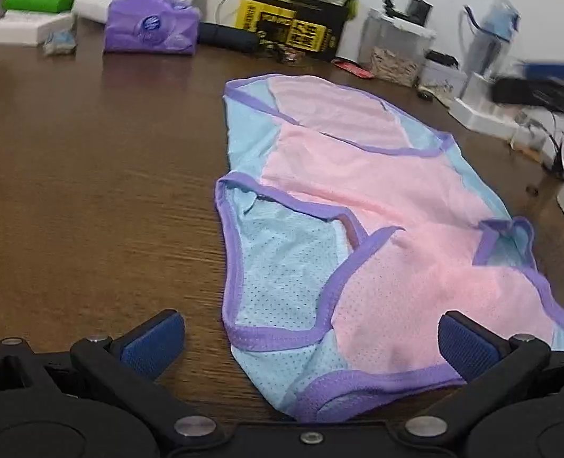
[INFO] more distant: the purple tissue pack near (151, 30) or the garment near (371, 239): purple tissue pack
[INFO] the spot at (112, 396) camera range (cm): 7.1
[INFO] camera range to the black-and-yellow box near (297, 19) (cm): 64.5
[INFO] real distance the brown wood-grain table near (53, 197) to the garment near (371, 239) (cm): 20.8
